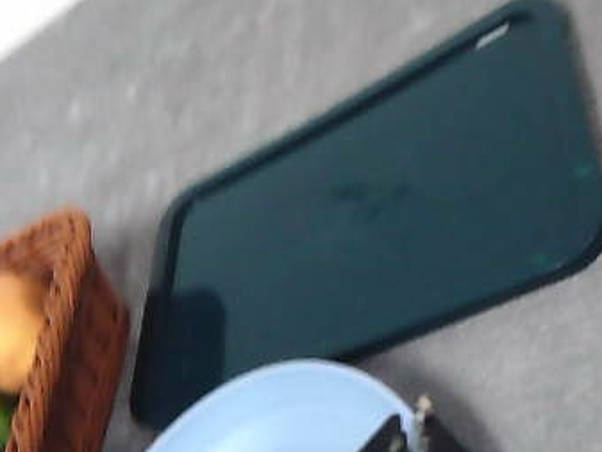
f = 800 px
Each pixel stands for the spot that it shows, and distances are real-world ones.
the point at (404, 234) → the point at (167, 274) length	0.171 meters.
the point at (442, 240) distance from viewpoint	0.348 meters.
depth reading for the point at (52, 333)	0.410 meters.
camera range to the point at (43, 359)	0.401 meters.
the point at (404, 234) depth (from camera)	0.365 meters.
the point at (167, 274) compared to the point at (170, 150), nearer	The point at (167, 274).
